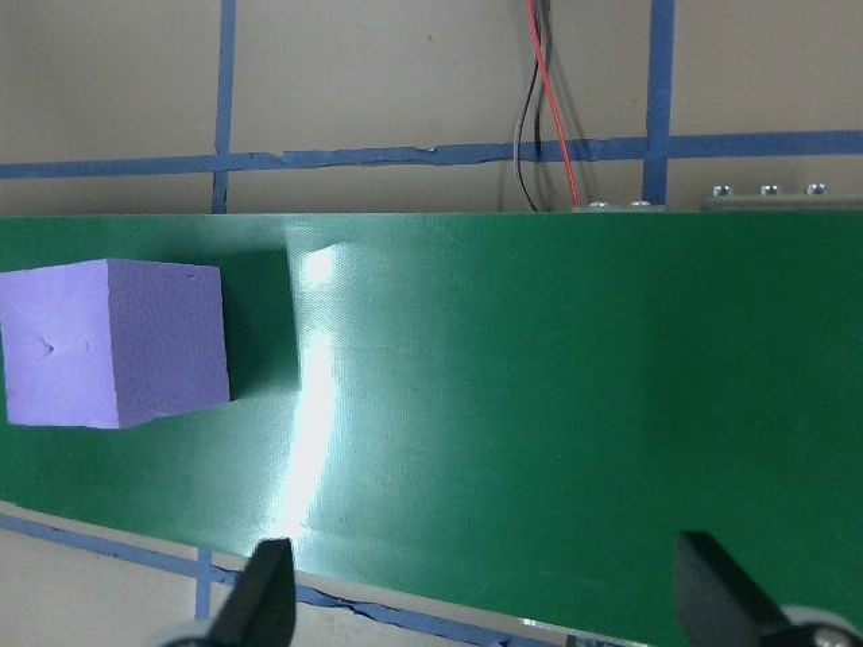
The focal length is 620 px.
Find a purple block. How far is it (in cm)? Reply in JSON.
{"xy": [115, 343], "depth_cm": 23.5}
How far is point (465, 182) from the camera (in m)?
0.31
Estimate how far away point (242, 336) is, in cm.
27.9
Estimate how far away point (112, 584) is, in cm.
39.5
